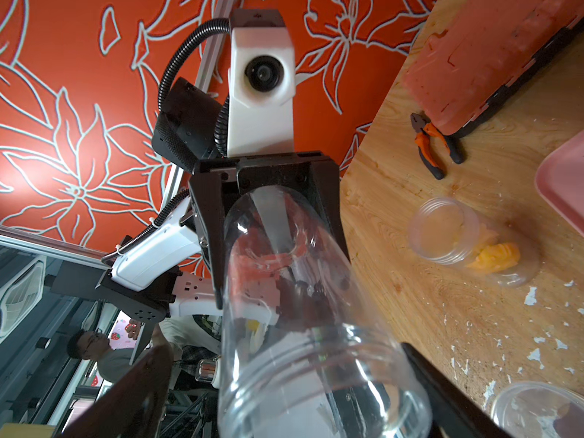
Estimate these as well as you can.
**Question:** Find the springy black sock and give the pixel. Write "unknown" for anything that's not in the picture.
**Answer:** unknown

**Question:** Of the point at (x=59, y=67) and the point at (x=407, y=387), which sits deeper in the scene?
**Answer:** The point at (x=59, y=67).

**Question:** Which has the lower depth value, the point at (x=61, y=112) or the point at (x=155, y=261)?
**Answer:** The point at (x=155, y=261).

